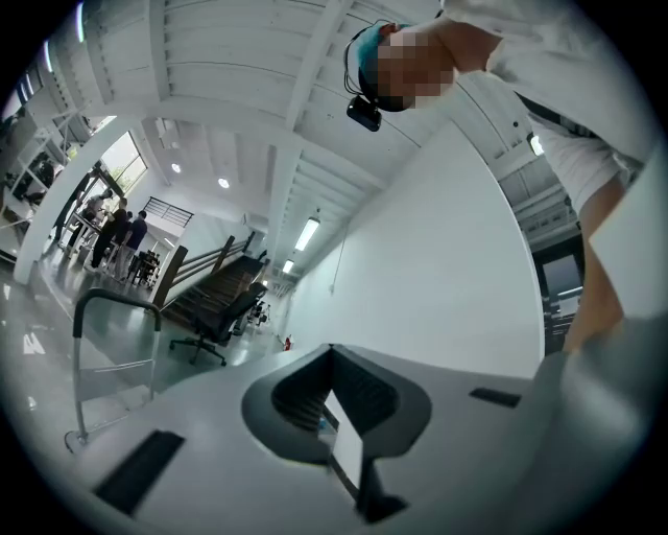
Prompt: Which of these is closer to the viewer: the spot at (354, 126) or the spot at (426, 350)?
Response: spot at (426, 350)

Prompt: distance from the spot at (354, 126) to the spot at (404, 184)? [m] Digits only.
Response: 0.76

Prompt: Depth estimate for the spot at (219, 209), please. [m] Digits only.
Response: 5.78

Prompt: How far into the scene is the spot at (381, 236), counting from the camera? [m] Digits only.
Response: 1.42

